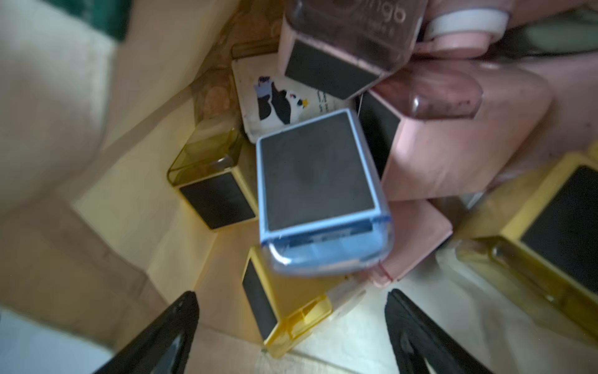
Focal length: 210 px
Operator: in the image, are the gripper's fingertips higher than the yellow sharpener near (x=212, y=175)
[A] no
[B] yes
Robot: [A]
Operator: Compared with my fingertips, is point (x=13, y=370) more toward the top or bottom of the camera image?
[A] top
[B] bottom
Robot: [B]
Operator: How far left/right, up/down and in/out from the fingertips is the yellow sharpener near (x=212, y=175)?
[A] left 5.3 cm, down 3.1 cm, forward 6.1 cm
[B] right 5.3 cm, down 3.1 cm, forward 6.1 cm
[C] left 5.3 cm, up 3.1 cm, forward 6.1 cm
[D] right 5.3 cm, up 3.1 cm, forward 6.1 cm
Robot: [C]
